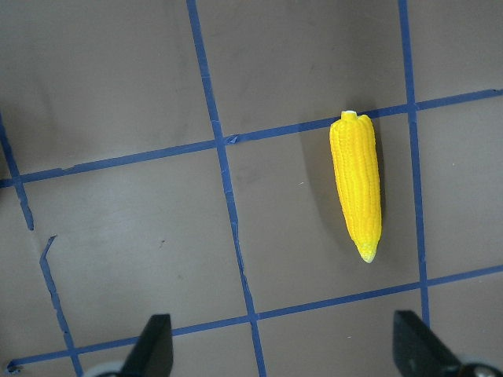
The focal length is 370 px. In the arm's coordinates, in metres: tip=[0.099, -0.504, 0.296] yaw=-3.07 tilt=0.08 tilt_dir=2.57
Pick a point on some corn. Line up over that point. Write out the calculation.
Corn: at (351, 133)
Spot straight below the gripper: (248, 198)
Error right in the picture ≈ 0.114 m
Error up in the picture ≈ 0.079 m
Picture right, in the arm's axes = (cos(yaw), sin(yaw)) = (cos(-3.07), sin(-3.07)) = (-0.997, -0.072)
Picture up, in the arm's axes = (-sin(yaw), cos(yaw)) = (0.072, -0.997)
Move = error right × picture right + error up × picture up = 0.114 × (-0.997, -0.072) + 0.079 × (0.072, -0.997) = (-0.108, -0.087) m
Target = tip + move = (0.099, -0.504) + (-0.108, -0.087) = (-0.009, -0.591) m
Distance to move = √((-0.108)² + (-0.087)²) = 0.139 m
Lined up before the move (within 0.02 m)? 0.139 ≥ 0.02, so no
